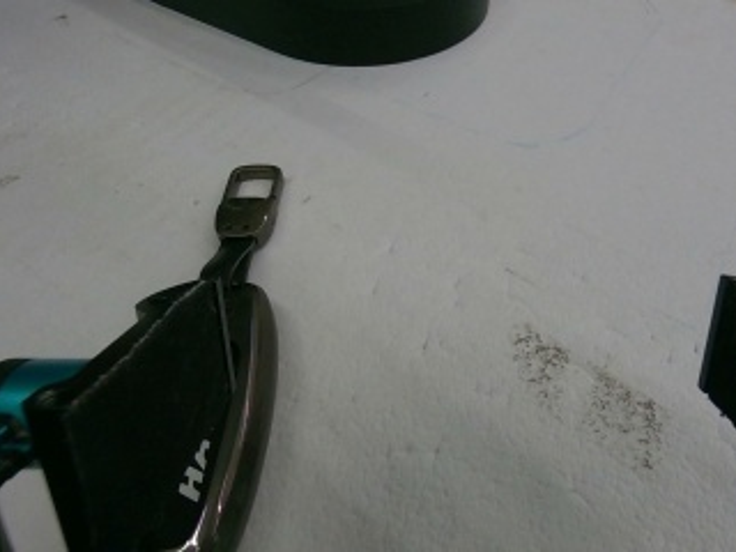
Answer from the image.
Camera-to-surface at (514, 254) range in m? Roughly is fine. roughly 0.18 metres
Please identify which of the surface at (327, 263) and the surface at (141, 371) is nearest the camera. the surface at (141, 371)
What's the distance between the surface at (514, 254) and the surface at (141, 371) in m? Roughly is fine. roughly 0.14 metres
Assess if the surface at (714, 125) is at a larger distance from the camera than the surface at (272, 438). yep
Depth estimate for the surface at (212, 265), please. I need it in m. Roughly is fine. roughly 0.17 metres
